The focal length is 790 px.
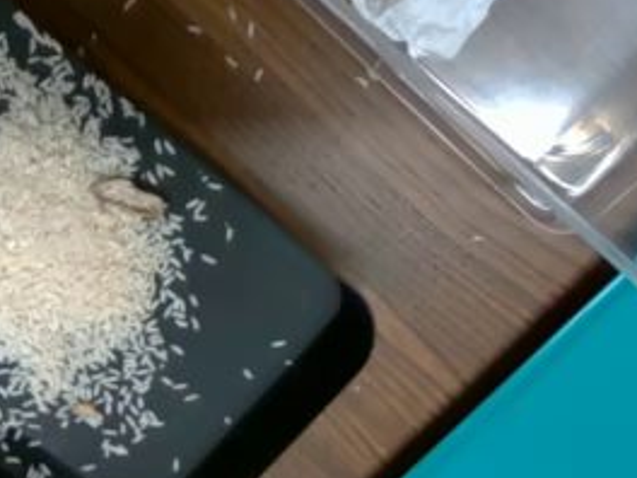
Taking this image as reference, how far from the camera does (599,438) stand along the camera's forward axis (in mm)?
382

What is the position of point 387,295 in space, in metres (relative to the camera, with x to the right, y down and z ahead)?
(0.031, 0.025, 0.358)

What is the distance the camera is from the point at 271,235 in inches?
13.63

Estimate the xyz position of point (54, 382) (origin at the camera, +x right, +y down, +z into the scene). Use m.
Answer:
(-0.117, 0.063, 0.359)

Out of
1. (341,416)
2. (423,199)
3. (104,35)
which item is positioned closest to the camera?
(104,35)

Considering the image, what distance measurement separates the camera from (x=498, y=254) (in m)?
0.356

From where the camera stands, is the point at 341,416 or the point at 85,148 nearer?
the point at 85,148

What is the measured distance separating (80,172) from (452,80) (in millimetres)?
162

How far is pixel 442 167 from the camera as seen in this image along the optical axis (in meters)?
0.343

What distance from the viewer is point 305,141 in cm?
33.7

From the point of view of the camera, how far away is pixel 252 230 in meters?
0.345

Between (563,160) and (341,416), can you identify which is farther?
(341,416)

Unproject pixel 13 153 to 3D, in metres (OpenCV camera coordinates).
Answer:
(-0.127, -0.036, 0.329)

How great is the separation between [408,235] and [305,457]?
117 millimetres

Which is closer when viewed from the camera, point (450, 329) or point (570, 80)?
point (570, 80)

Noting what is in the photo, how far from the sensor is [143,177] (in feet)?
1.099

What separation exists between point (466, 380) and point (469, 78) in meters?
0.141

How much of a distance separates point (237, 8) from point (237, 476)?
213 millimetres

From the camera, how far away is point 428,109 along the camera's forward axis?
33.5 centimetres

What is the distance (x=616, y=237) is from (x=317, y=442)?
0.549 feet

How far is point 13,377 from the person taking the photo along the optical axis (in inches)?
14.06

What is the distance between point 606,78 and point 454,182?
80 mm

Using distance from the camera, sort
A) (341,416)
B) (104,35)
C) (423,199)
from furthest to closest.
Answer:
(341,416) → (423,199) → (104,35)
